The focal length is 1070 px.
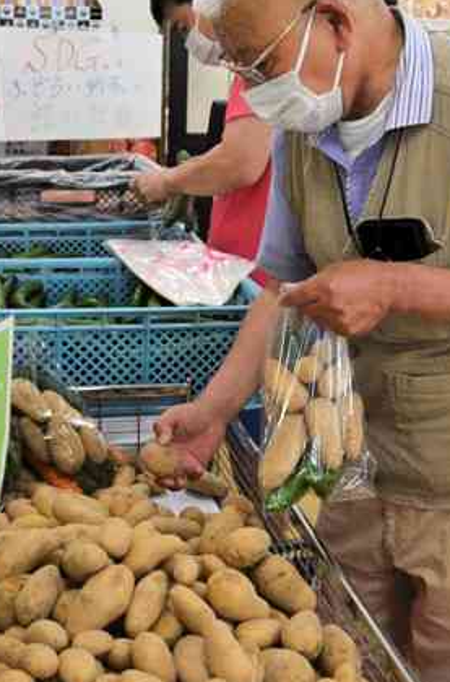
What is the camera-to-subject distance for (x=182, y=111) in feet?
14.7

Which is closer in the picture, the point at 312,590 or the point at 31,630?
the point at 31,630

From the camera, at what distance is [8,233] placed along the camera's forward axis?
2.40 meters

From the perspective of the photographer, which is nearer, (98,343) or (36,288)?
(98,343)

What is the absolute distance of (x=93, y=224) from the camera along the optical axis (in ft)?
8.08

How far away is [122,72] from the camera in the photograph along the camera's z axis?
2590 mm

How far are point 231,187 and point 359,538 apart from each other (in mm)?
1083

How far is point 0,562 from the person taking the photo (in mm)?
1058

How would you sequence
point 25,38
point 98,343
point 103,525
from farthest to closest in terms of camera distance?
1. point 25,38
2. point 98,343
3. point 103,525

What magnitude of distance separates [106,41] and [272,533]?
1.60 meters

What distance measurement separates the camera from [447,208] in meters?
1.34

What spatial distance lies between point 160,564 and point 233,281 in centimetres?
89

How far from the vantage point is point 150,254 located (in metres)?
2.08

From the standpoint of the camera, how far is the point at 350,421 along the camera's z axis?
4.28 ft

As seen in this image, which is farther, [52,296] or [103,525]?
[52,296]

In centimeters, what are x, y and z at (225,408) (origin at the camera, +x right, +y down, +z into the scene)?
(0, 9, 149)

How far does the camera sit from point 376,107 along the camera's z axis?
52.8 inches

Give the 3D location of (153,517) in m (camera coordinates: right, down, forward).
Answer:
(-0.08, 0.21, 1.24)

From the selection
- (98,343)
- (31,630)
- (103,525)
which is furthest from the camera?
(98,343)

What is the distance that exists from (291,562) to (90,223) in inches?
54.9

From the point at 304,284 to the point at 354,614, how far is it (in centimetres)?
37

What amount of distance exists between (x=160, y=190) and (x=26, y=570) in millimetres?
1528

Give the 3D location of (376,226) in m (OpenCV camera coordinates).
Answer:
(0.18, -0.13, 1.28)
